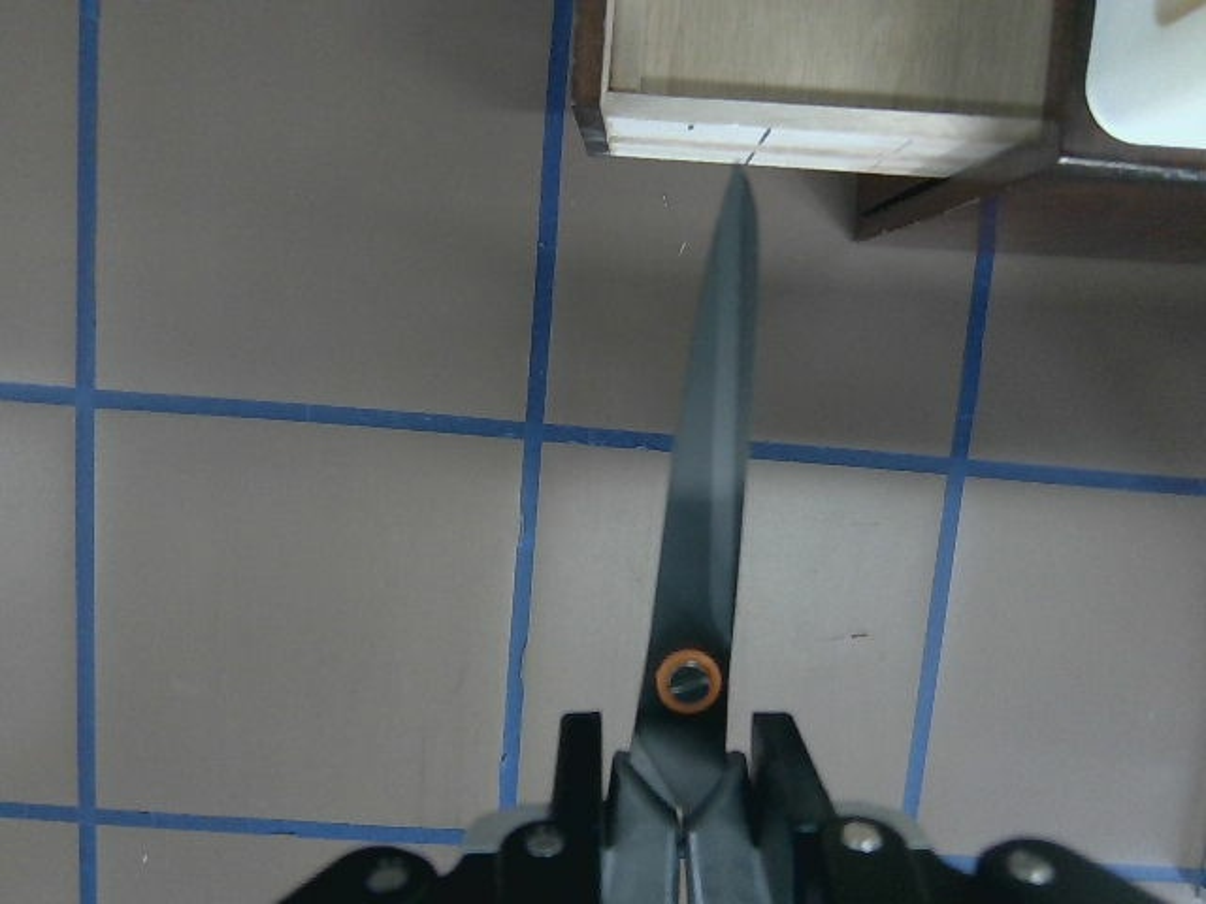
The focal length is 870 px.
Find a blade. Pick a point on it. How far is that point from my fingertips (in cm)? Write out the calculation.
Where the fingertips would meet: pixel (675, 767), depth: about 16.0 cm
Blade: pixel (675, 748), depth: about 14.2 cm
Ahead = object depth - fingertip depth = 14.2 - 16.0 = -1.8 cm
Right of the fingertips: about -0.1 cm
Down from the fingertips: about -1.0 cm
Total distance = sqrt(ahead^2 + right^2 + down^2) = sqrt((-1.8)^2 + (-0.1)^2 + (-1.0)^2) = 2.1 cm
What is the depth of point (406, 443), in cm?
47.7
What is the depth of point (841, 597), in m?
0.500
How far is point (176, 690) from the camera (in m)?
0.491
